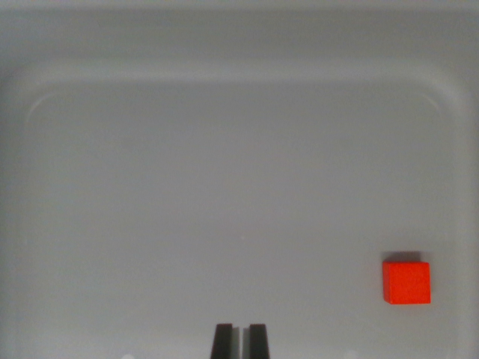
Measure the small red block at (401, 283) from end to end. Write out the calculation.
Actual size ≈ 4.8 cm
Edges: (383, 283), (429, 283)
Size in the image = 429 - 383 = 46 px
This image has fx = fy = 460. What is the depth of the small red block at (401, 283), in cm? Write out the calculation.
Distance = focal length × actual size / size in the image = 460 × 4.8 / 46 = 48.0 cm
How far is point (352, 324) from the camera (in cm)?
50.7
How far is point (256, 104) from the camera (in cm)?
51.2
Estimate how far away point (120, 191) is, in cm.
50.1
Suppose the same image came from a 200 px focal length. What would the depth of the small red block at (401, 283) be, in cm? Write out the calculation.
Distance = focal length × actual size / size in the image = 200 × 4.8 / 46 = 20.9 cm
